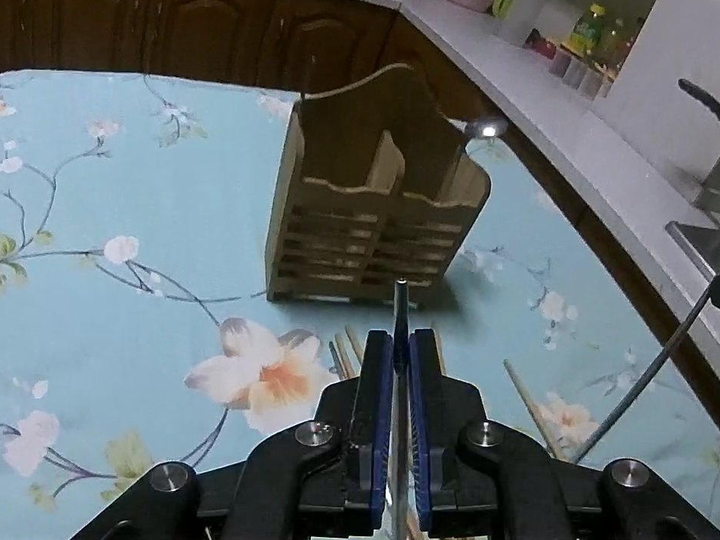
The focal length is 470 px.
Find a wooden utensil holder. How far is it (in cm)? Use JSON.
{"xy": [376, 212], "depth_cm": 33.0}
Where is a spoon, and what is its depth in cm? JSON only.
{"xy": [487, 128], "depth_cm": 36.4}
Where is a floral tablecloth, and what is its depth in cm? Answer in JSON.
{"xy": [59, 273], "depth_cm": 29.5}
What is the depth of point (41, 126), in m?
0.41
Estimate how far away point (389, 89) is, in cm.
34.3
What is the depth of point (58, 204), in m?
0.34
